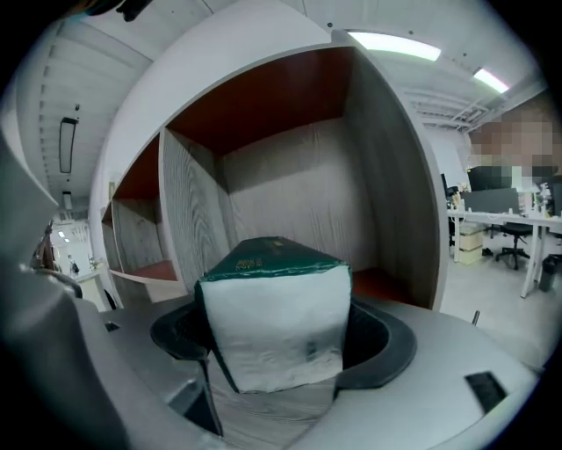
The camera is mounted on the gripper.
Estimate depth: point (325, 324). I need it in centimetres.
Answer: 5.8 cm.
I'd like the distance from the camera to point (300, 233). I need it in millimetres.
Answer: 215 mm.
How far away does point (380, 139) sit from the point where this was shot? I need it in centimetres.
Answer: 11.2 cm.
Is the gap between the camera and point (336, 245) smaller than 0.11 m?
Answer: No.
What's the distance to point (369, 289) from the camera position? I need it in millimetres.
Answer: 146 mm.
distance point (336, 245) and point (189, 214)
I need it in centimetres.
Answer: 22.0 cm.
